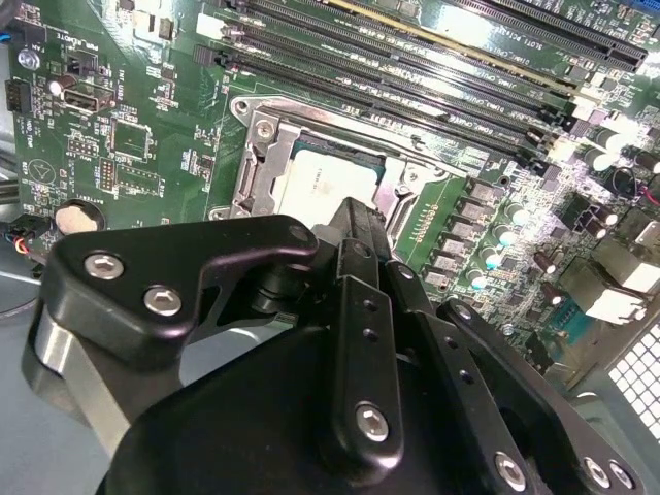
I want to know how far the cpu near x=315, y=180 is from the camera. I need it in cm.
It's about 18.8 cm away.
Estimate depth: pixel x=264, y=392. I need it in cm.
Roughly 7.0 cm.
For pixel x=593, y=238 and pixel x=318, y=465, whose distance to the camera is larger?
Pixel x=593, y=238 is deeper.
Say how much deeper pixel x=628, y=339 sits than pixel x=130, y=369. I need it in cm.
Close to 13.3 cm.
